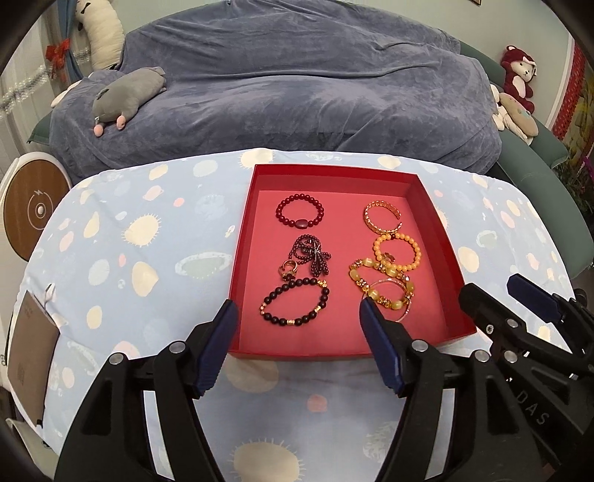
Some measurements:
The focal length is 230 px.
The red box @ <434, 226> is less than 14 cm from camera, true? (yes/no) No.
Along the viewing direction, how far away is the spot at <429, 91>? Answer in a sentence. The camera is 80 cm from the spot at <429, 91>.
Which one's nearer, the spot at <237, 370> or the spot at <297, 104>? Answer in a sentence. The spot at <237, 370> is closest.
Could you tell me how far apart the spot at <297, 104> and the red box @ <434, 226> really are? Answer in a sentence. It's about 66 cm.
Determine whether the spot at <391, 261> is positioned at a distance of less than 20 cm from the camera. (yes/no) No.
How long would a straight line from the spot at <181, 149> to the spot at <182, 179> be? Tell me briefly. roughly 50 cm
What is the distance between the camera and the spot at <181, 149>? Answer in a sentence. That's 73 cm.
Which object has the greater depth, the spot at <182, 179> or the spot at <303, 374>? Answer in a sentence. The spot at <182, 179> is further away.
